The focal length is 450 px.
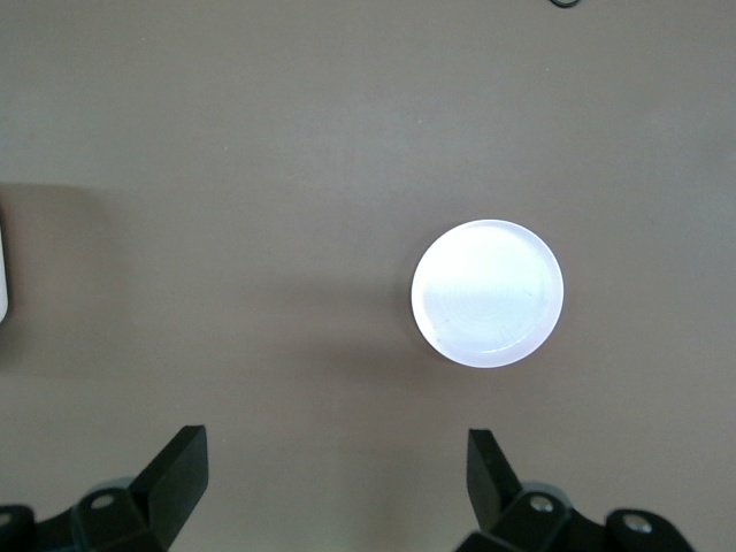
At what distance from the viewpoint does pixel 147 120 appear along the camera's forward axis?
547 millimetres

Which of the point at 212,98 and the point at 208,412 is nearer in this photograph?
the point at 212,98

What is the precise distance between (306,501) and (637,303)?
1.684ft

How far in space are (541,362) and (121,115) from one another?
0.615 m

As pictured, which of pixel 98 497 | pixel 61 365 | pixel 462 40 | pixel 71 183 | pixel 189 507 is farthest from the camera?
pixel 61 365

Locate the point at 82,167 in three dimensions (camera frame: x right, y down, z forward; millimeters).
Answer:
(-366, -140, 559)

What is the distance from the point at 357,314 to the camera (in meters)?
0.574

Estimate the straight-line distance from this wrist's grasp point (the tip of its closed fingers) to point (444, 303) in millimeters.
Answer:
412

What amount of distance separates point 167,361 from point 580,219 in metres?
0.563

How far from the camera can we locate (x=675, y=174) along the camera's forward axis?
53.2 centimetres

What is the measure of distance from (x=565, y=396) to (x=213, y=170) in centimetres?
53.6

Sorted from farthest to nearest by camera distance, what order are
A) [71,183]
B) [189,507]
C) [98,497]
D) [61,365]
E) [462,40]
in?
[61,365] > [71,183] > [462,40] > [189,507] > [98,497]

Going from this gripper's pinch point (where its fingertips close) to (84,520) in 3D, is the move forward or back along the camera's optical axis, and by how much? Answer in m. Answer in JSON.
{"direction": "back", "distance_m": 0.064}

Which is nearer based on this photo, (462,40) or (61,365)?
(462,40)

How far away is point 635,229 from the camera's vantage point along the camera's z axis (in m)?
0.544

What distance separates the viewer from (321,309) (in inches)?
22.62

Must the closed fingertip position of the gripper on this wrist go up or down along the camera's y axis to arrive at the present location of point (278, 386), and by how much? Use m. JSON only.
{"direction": "down", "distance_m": 0.086}

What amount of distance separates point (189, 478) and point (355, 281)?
43.7cm

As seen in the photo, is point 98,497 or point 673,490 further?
point 673,490

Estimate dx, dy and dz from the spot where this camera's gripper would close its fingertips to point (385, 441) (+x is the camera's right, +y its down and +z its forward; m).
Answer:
(0.031, 0.160, 0.434)

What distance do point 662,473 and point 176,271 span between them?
2.285ft

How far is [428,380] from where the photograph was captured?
0.583 m

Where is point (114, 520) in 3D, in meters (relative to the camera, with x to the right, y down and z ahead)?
(-0.058, 0.055, 0.100)

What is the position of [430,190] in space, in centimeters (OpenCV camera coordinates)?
(7.3, -10.7, 54.7)

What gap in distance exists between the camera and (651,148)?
529 millimetres

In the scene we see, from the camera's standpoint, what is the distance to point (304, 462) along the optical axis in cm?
60.7

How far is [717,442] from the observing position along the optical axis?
22.82 inches
